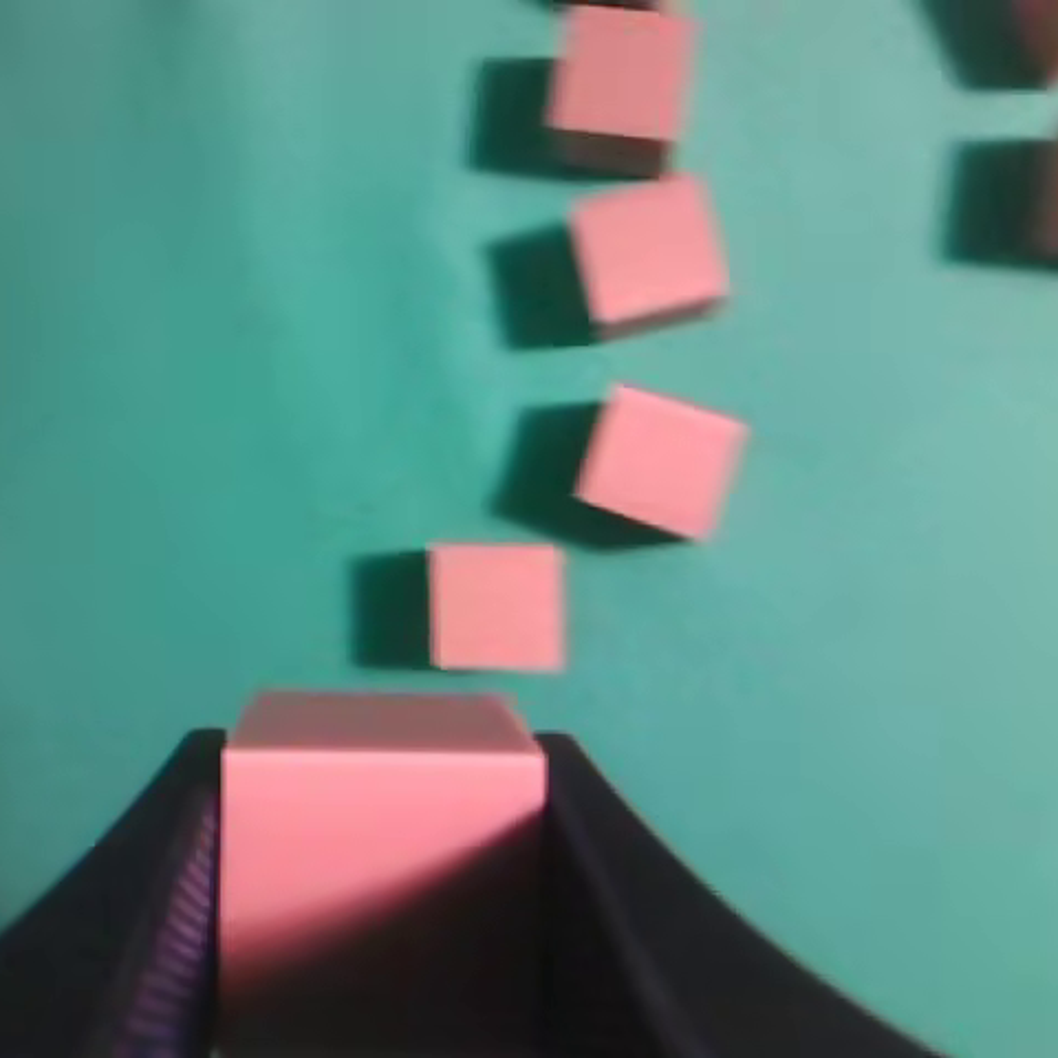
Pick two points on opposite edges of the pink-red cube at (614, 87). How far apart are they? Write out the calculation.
Actual size ≈ 3.1 cm
Opposite edges: (554, 78), (685, 98)
Size in the image = sqrt((685 - 554)^2 + (98 - 78)^2) = 133 px
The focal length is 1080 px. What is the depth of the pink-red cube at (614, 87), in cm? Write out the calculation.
Distance = focal length * actual size / size in the image = 1080 * 3.1 / 133 = 25.2 cm
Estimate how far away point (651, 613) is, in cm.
28.1
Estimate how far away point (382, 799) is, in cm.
10.0
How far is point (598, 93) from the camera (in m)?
0.26
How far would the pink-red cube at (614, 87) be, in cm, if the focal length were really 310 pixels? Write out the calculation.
Distance = focal length * actual size / size in the image = 310 * 3.1 / 133 = 7.2 cm
